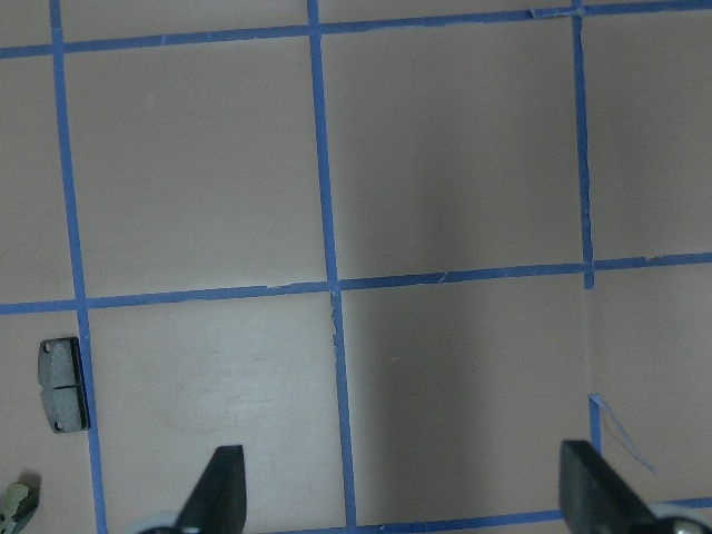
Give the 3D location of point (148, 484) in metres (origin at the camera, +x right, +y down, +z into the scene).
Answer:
(-0.201, 0.206, 0.492)

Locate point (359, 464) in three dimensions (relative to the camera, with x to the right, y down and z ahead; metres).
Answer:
(0.001, 0.187, 0.493)

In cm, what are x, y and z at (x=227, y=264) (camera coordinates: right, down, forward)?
(-12.3, -0.5, 48.4)

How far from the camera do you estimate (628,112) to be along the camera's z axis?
48.3cm

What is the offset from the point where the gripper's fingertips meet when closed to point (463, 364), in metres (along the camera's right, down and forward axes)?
(0.087, 0.033, 0.330)

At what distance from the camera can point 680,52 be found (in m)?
0.481

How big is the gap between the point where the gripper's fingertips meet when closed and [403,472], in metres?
0.362

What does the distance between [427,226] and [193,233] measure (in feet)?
0.721

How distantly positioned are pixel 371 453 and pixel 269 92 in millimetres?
352

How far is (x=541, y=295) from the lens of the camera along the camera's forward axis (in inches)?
19.23

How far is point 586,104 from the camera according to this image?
48.2cm

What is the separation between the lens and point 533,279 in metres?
0.488

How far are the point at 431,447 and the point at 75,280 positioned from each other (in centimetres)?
37.1

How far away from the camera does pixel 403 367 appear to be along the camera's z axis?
19.28 inches

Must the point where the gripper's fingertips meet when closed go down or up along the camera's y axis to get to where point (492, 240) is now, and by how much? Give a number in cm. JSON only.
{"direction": "up", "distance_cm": 8.4}

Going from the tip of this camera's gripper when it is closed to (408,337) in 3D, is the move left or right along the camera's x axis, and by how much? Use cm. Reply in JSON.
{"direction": "right", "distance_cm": 3.5}

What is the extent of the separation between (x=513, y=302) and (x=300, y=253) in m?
0.206

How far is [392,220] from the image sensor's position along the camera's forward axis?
19.07 inches

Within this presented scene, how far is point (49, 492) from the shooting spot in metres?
0.491

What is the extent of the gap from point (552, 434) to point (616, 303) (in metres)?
0.140

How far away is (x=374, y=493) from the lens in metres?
0.494

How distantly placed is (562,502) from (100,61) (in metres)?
0.512
